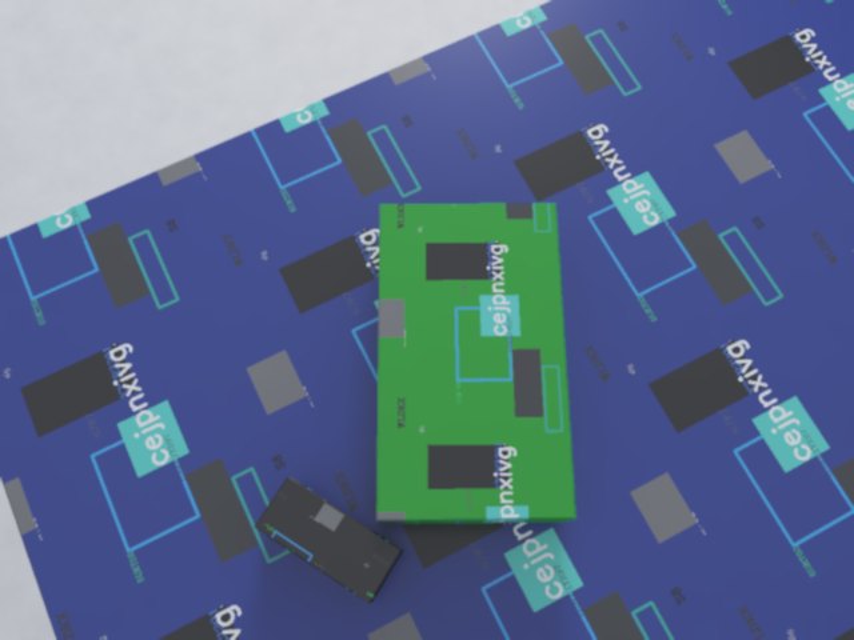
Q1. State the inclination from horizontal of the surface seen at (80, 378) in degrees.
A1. 0 degrees.

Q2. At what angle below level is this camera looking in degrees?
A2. 73 degrees.

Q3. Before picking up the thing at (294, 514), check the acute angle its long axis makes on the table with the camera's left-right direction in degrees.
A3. 32 degrees.

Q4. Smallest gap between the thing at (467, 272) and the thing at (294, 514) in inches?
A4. 0.2 inches.

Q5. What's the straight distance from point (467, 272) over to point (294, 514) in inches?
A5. 5.9 inches.

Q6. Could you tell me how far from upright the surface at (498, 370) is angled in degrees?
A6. 90 degrees.

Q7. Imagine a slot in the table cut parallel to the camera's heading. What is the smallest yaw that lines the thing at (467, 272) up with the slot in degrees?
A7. 2 degrees.

